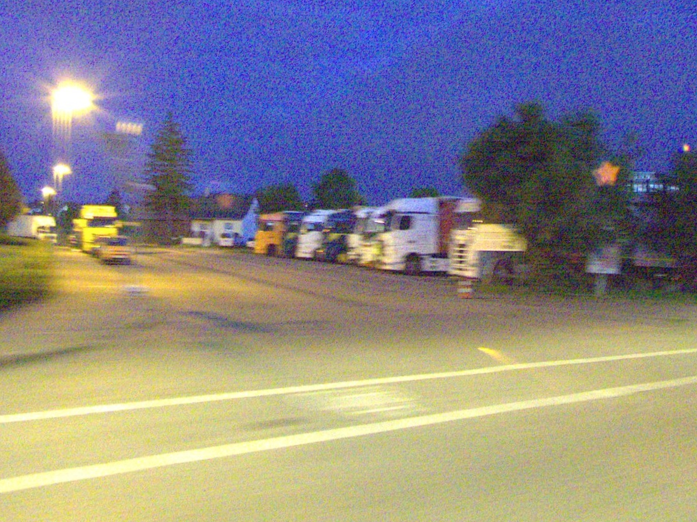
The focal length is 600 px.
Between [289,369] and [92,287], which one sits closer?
[289,369]

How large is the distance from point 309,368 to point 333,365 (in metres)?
0.42

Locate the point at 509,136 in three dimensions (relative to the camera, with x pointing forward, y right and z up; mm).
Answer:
(20953, 5673, 4211)

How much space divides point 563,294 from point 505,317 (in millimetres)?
7419

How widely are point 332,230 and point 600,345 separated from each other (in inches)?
1252

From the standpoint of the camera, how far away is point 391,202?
1236 inches

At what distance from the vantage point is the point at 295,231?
4935 cm

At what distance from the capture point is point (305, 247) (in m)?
45.4

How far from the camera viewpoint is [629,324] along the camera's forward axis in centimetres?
1428

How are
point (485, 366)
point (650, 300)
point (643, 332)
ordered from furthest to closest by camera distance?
point (650, 300), point (643, 332), point (485, 366)

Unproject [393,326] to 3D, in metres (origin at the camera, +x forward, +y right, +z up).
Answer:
(12.50, 0.95, -1.31)

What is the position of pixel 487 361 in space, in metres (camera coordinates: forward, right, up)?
(8.79, 2.05, -1.43)

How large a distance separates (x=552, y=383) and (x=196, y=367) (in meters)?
4.55

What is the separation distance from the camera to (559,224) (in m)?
19.8

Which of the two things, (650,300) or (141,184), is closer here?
(141,184)

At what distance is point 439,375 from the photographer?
25.6 ft

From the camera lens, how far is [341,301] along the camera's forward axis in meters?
17.0

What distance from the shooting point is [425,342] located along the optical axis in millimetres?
10568

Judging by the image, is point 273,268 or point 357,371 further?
point 273,268

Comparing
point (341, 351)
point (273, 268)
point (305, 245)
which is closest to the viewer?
point (341, 351)

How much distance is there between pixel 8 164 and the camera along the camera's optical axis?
59.4 meters

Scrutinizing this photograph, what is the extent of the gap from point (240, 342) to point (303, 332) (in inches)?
65.3

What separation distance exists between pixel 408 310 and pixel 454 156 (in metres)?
8.02
